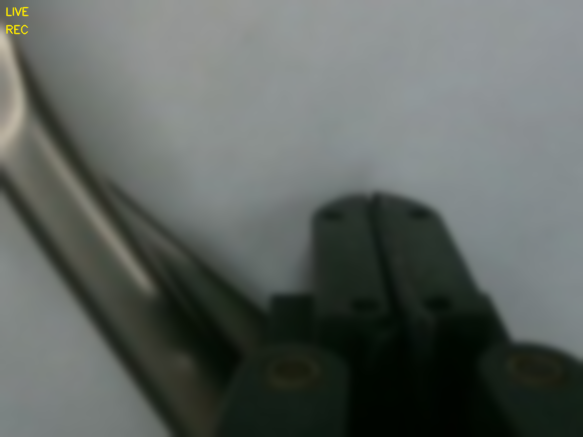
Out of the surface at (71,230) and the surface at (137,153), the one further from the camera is the surface at (137,153).
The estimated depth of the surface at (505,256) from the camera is 11.3 centimeters.
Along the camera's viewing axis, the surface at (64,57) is 10.1 centimeters out.
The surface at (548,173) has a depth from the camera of 11.3 centimeters.
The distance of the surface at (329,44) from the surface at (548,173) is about 4.1 centimeters.
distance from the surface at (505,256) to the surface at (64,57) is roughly 7.3 centimeters
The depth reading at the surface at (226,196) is 10.6 centimeters.
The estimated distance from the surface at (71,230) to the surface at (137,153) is 2.3 centimeters.
